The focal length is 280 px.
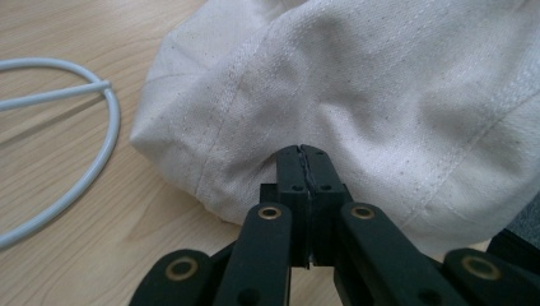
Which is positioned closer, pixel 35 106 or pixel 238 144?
pixel 238 144

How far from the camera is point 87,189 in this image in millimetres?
146

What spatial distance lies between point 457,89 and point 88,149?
0.602 feet

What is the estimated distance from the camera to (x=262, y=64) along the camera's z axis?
3.54 inches

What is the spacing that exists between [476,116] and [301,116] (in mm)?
56

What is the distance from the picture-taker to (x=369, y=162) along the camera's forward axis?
95mm

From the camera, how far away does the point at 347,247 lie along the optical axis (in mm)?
68

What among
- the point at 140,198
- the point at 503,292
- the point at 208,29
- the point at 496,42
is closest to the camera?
the point at 503,292

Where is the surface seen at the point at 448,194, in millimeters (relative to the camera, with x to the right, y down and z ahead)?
(58, 13, 89)

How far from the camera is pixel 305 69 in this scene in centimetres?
9.4

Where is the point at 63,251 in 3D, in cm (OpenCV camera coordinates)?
(-9.8, 4.6, 12.9)

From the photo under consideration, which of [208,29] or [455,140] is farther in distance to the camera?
[208,29]

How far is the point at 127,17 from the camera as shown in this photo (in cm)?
23.0

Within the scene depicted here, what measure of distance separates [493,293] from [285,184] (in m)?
0.051

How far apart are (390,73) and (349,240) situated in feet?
0.197

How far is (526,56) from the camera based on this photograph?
0.273 ft

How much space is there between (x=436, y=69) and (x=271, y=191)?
7.1 centimetres

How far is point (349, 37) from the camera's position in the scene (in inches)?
3.61

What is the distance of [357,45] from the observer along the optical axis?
0.092 meters

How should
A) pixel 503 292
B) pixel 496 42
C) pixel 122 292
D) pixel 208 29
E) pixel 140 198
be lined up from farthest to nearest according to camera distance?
pixel 208 29 → pixel 140 198 → pixel 122 292 → pixel 496 42 → pixel 503 292

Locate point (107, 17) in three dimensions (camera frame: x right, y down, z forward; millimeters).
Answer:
(-136, -114, 229)

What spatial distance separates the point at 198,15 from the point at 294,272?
0.162 meters

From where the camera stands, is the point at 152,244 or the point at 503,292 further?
the point at 152,244
